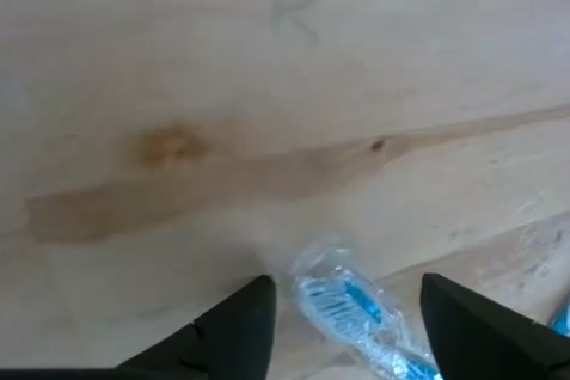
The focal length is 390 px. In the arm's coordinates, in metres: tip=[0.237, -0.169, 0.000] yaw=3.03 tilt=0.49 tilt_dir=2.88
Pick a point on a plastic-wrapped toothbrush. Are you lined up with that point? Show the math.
Plastic-wrapped toothbrush: at (345, 306)
Where the gripper would land: (338, 279)
Offset right in the image ≈ 0.003 m
Offset up in the image ≈ -0.011 m
Image right, in the arm's axes = (cos(yaw), sin(yaw)) = (cos(3.03), sin(3.03)) = (-0.994, 0.111)
Image up, in the arm's axes = (-sin(yaw), cos(yaw)) = (-0.111, -0.994)
Move = offset right × image right + offset up × image up = 0.003 × (-0.994, 0.111) + (-0.011) × (-0.111, -0.994) = (-0.002, 0.011) m
Goal = tip + move = (0.237, -0.169) + (-0.002, 0.011) = (0.235, -0.158) m
Length of the move = √((-0.002)² + 0.011²) = 0.011 m
Lined up (within 0.02 m)? 0.011 < 0.02, so yes
